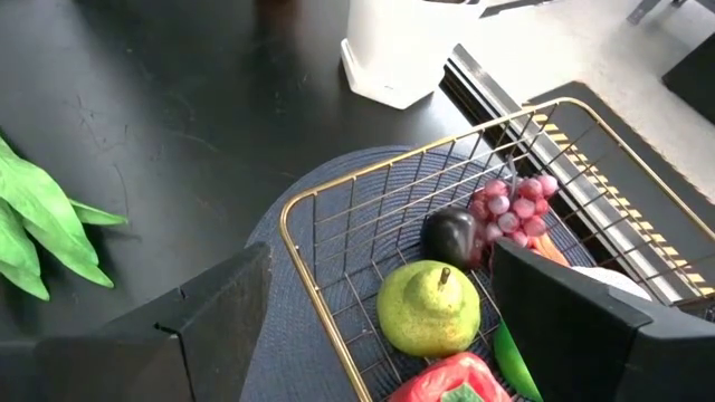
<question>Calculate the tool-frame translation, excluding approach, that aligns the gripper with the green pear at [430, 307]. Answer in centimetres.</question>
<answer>right by 4 centimetres, down by 10 centimetres</answer>
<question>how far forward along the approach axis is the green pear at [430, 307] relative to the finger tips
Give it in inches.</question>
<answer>4 inches</answer>
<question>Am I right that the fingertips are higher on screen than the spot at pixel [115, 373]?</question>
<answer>yes</answer>
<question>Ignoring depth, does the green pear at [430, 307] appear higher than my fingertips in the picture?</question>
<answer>no</answer>
